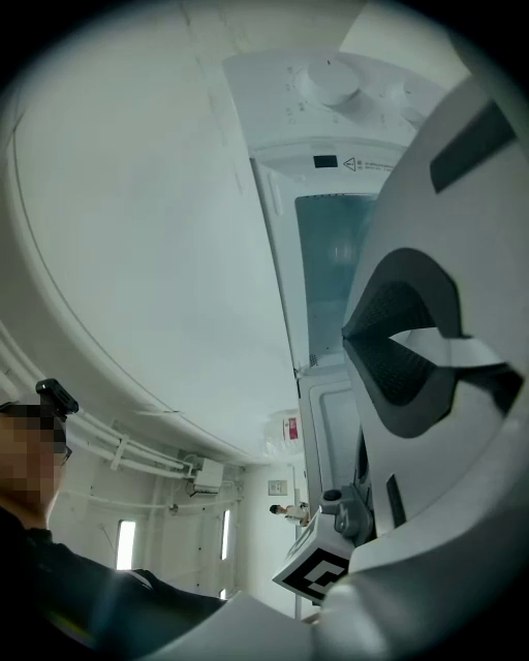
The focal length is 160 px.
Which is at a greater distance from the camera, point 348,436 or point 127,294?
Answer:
I'd go with point 127,294.
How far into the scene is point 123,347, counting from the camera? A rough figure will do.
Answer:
70 centimetres, roughly.
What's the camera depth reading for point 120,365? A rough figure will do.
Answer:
Close to 80 centimetres.
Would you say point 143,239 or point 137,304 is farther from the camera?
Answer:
The more distant is point 137,304.
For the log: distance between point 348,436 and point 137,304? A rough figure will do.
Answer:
I'd say 80 centimetres.
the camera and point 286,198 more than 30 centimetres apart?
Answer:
no
